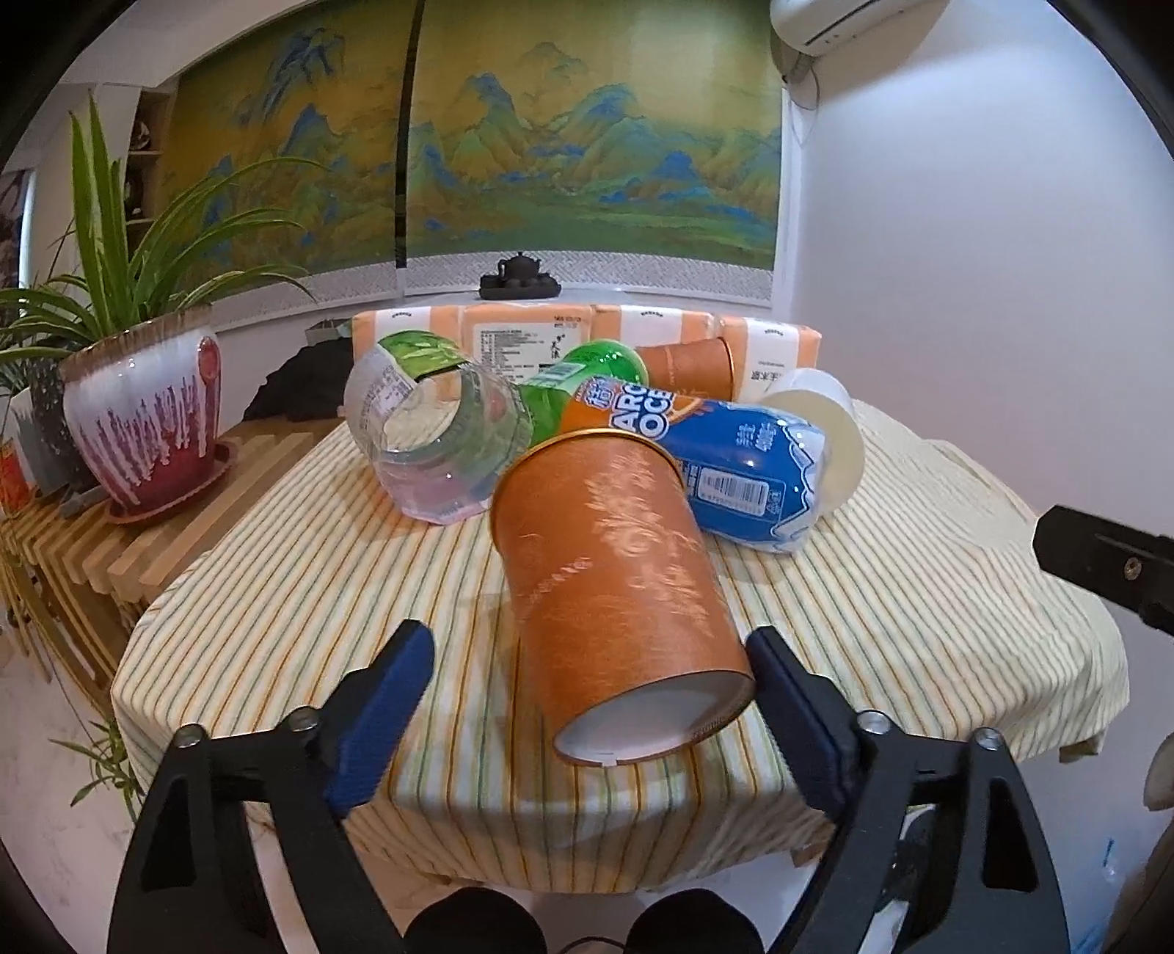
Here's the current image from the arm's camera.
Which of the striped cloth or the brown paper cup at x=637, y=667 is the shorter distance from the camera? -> brown paper cup
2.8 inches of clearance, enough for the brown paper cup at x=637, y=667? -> Yes
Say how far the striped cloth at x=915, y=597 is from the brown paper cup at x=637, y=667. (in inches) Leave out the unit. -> 6.9
